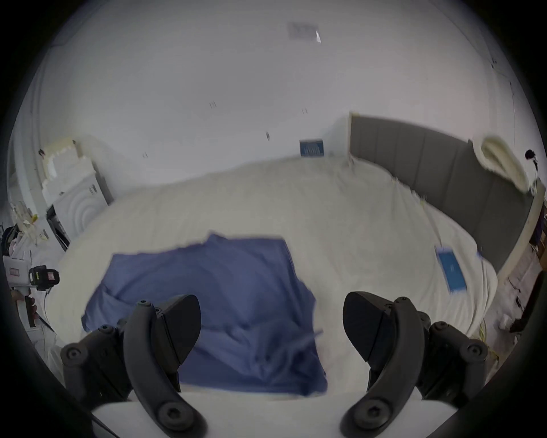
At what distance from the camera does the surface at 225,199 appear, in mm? about 659 millimetres
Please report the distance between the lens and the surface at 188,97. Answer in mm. about 779 millimetres
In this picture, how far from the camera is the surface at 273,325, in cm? about 25.0 centimetres
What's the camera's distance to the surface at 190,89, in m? about 0.748 metres
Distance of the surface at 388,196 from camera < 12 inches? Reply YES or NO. NO
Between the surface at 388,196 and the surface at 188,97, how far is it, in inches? about 50.0 inches
